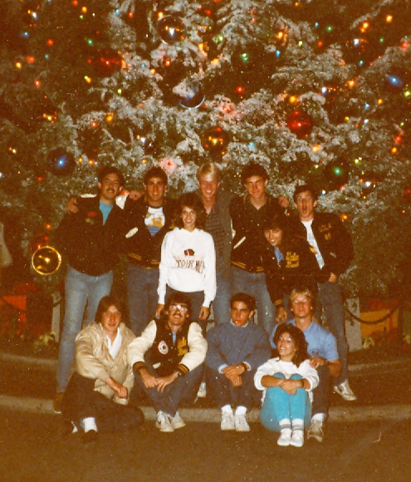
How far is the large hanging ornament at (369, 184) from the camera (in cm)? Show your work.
Edges: (365, 171), (365, 198)
Actual size ≈ 37.4 cm
Apparent size = 198 - 171 = 27 px
Focal length ≈ 610 px
Distance from the camera = focal length × actual size / apparent size = 610 × 37.4 / 27 = 845.0 cm
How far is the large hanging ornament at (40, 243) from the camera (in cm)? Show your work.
Edges: (29, 247), (48, 236)
Actual size ≈ 28.8 cm
Apparent size = √((48 - 29)² + (247 - 236)²) = 22 px
Distance from the camera = focal length × actual size / apparent size = 610 × 28.8 / 22 = 798.5 cm
